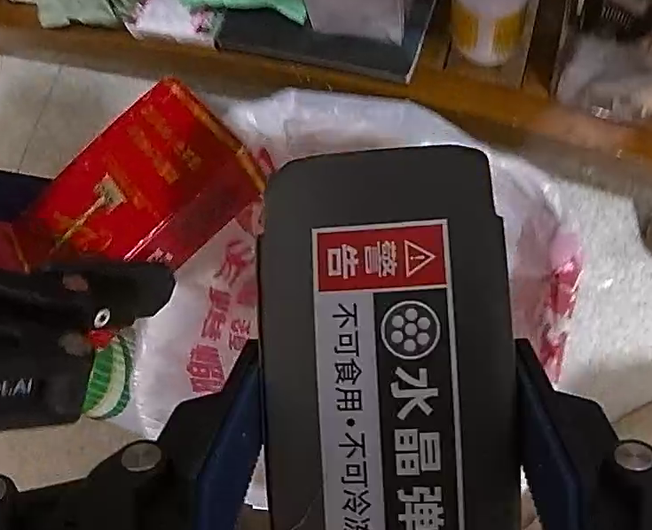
Distance (the spot at [239, 398], the spot at [361, 391]) (cm): 2.3
Distance (the spot at [308, 194], the spot at [227, 35]) (cm): 30.6
farther from camera (the spot at [227, 35] vs the spot at [239, 398]): spot at [227, 35]
distance from camera to the spot at [66, 108] (cm): 61.5
the spot at [361, 391] distance from viewpoint (cm): 10.1
camera range to the spot at [443, 411] (cm): 9.7
camera-to-spot at [309, 330] distance (cm): 10.6
